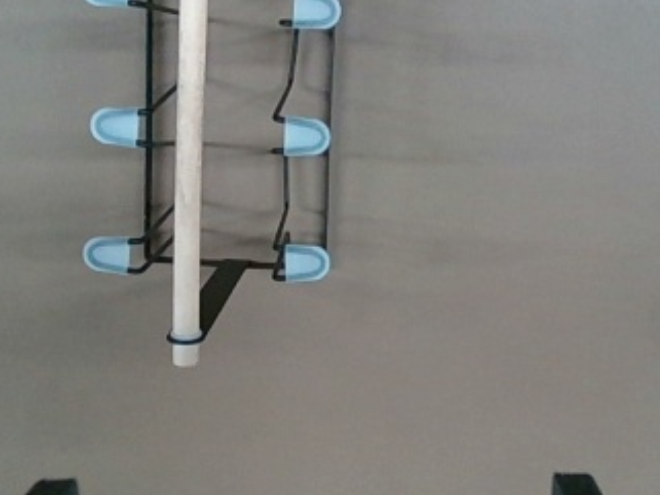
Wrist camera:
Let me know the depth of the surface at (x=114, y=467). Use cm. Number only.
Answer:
64.1
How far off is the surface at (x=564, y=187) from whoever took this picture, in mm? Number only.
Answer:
575
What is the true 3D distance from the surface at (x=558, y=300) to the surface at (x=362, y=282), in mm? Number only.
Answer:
148
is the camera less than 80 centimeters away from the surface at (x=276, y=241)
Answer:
yes
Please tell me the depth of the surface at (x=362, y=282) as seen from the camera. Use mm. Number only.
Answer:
598
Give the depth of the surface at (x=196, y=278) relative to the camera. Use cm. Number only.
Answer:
41.8
